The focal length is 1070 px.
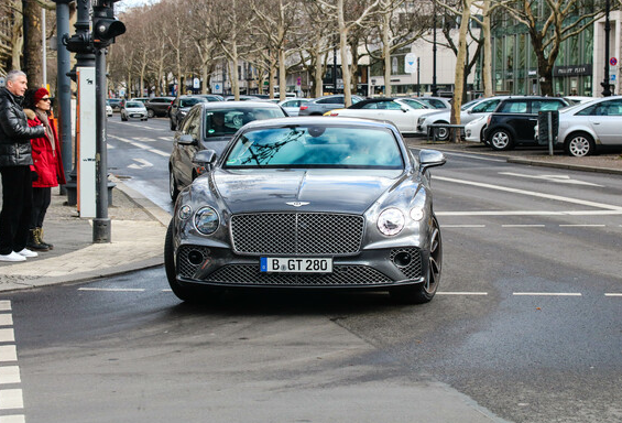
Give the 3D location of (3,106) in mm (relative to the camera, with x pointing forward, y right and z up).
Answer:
(10011, -2867, 982)

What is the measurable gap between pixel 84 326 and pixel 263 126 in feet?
9.73

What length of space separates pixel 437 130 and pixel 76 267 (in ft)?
91.8

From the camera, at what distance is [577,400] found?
5365 mm

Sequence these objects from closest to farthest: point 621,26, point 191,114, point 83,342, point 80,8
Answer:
1. point 83,342
2. point 80,8
3. point 191,114
4. point 621,26

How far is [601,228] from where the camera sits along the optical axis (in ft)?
43.1

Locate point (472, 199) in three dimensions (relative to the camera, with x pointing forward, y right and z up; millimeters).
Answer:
(17167, 2599, 186)

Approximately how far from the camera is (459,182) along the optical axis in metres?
20.9

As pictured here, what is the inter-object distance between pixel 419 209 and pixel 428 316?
0.79 m

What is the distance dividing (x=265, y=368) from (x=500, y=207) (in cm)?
1028

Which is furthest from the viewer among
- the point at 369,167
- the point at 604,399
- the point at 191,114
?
the point at 191,114

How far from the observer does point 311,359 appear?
6.31 meters

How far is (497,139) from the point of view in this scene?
31.5m

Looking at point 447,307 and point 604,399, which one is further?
point 447,307

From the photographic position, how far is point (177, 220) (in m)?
7.97

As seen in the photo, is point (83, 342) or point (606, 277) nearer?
point (83, 342)

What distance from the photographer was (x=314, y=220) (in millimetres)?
7524

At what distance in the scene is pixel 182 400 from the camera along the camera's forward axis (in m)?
5.40

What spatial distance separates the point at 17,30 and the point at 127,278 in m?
49.5

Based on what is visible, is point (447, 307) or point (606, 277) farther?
point (606, 277)

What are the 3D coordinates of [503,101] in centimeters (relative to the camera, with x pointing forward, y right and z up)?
(3130, 564, 321)

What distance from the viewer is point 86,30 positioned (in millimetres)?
11644

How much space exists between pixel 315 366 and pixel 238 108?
1076 centimetres
